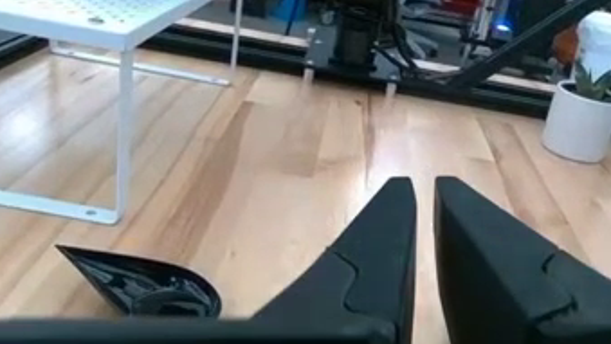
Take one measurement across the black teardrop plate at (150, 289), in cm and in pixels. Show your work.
True size ≈ 7.5 cm
Edge pixels: (85, 277), (220, 301)
Size in the image = √((220 - 85)² + (301 - 277)²) = 137 px
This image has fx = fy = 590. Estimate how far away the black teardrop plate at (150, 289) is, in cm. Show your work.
Distance = focal length · true size / size in the image = 590 · 7.5 / 137 = 32.3 cm
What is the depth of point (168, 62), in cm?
71.3
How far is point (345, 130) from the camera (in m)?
0.621
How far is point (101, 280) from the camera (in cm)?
32.0
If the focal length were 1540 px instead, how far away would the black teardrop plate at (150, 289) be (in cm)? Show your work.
Distance = focal length · true size / size in the image = 1540 · 7.5 / 137 = 84.3 cm
